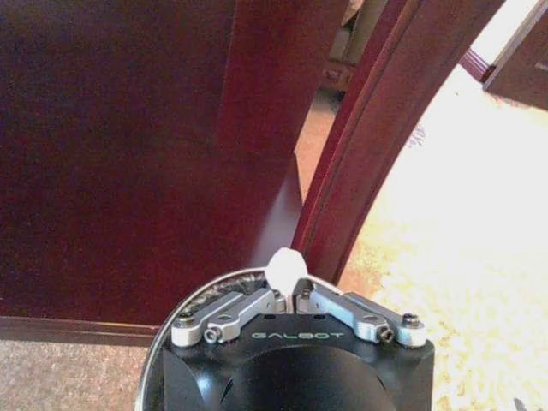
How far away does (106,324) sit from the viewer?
467 mm

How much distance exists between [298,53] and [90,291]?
536 millimetres

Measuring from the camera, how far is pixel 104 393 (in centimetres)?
46.4

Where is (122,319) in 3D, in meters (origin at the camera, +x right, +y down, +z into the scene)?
(-0.211, 0.160, 0.473)

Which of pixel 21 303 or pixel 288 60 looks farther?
pixel 288 60

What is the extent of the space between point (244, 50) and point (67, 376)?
59.9 cm

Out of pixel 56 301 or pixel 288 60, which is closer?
pixel 56 301

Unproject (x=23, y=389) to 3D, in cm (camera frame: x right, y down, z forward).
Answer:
(-33.4, 24.6, 44.9)

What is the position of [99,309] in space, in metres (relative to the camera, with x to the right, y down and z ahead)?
(-0.243, 0.145, 0.474)

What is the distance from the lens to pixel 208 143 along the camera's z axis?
2.450 ft

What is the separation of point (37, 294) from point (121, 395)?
0.18 m

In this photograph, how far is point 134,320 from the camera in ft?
1.56

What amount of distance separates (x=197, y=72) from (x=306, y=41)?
21.3 centimetres

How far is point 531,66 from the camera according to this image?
154.0 cm

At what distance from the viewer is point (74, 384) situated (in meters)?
0.46

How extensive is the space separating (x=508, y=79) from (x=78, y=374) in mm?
2010

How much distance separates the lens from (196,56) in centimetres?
61.7

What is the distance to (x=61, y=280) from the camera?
486 mm

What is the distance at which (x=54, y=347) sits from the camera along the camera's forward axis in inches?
19.18

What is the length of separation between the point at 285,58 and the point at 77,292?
53.0cm
